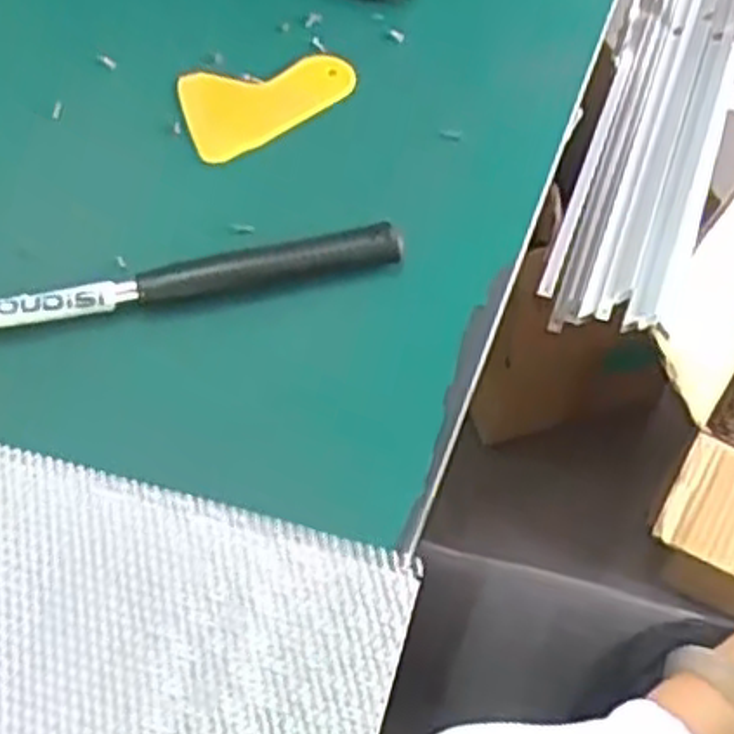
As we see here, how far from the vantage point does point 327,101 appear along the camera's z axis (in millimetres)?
596

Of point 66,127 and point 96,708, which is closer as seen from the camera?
point 96,708

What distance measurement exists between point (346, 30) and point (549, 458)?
2.891 ft

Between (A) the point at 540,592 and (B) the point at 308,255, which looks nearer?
(B) the point at 308,255

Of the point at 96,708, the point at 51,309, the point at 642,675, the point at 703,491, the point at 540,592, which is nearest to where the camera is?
the point at 96,708

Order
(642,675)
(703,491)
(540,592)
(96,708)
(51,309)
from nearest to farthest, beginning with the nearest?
1. (96,708)
2. (51,309)
3. (642,675)
4. (540,592)
5. (703,491)

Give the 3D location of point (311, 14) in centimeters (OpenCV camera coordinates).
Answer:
(-3.4, -21.5, 64.3)

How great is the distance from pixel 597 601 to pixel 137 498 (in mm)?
309

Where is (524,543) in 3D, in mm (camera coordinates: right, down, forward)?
(199, 224, 1321)

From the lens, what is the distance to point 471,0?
0.691 meters

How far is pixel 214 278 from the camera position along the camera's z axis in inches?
19.95

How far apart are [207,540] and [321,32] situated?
34.3 centimetres

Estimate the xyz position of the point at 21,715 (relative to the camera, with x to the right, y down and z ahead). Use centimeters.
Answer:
(-13.4, 13.5, 39.1)

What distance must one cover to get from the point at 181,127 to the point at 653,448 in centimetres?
100.5

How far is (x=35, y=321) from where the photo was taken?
1.608ft

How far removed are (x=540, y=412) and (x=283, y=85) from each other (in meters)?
0.819

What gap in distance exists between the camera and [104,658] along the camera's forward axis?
0.405 metres

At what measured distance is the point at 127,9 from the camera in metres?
0.639

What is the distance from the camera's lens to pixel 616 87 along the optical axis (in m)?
0.951

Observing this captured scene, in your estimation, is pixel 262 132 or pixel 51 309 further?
pixel 262 132

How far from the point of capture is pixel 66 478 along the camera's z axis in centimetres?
44.2

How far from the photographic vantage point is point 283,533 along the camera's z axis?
0.433 metres

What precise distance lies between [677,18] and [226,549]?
0.745m
